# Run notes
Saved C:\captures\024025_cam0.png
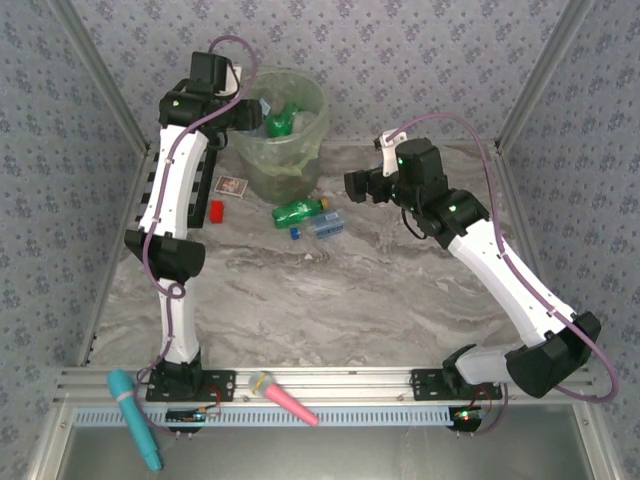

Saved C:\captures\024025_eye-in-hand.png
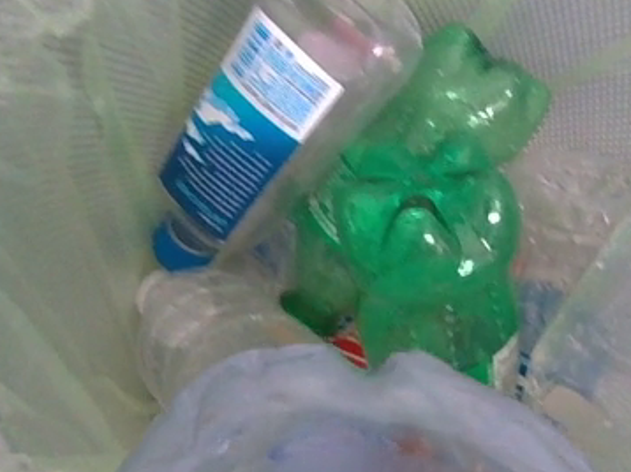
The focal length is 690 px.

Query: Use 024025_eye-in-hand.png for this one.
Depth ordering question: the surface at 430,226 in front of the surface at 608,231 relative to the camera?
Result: yes
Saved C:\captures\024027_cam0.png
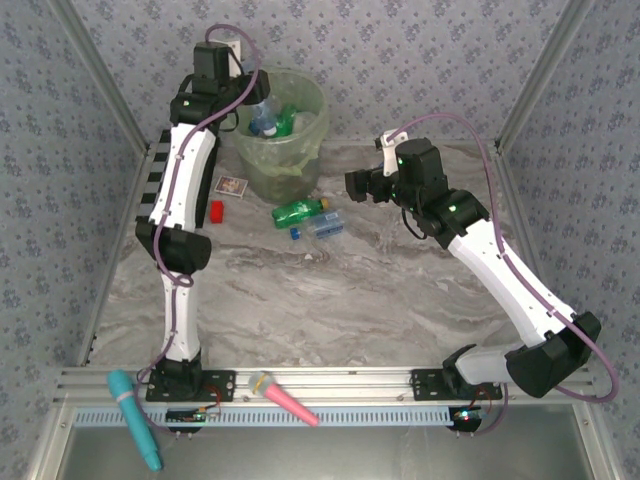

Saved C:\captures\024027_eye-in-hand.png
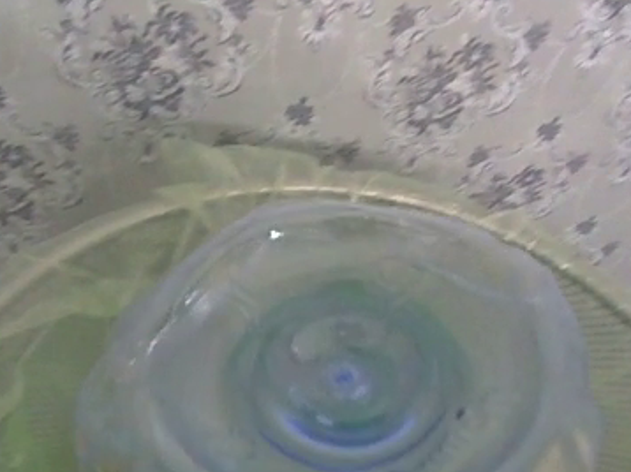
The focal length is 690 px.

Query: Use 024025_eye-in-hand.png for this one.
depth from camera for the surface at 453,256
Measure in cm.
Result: 21.4 cm
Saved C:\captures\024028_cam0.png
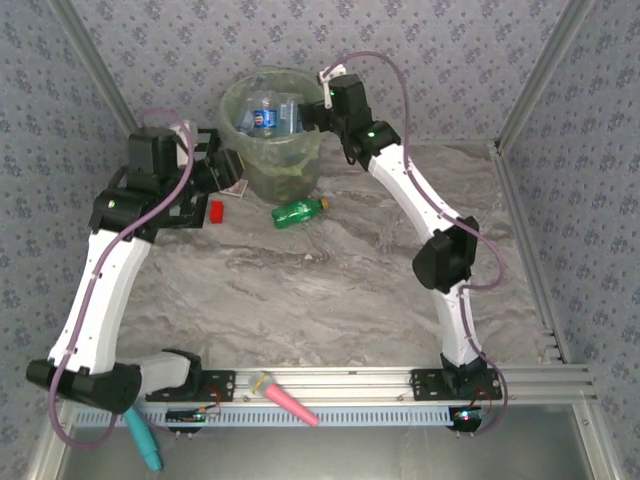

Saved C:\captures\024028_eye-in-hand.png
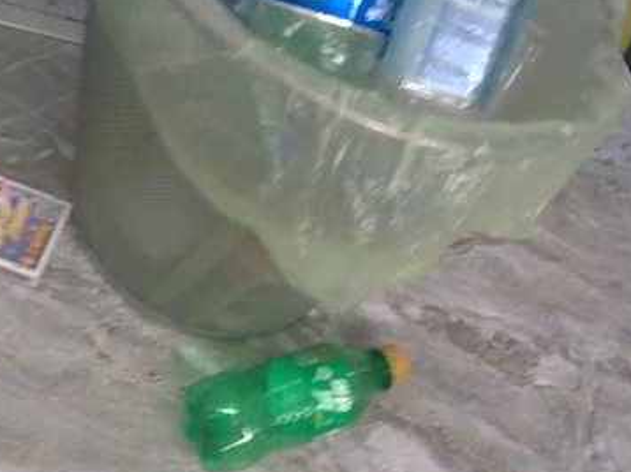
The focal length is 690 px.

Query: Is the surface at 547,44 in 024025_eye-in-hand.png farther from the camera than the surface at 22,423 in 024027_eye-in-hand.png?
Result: yes
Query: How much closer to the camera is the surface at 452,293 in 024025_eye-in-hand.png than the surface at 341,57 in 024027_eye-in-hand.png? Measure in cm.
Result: 4.4 cm
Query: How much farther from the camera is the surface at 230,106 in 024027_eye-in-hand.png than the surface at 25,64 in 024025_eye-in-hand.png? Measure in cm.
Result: 9.7 cm
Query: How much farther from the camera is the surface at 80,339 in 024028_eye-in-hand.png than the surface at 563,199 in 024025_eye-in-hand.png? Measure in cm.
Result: 17.1 cm
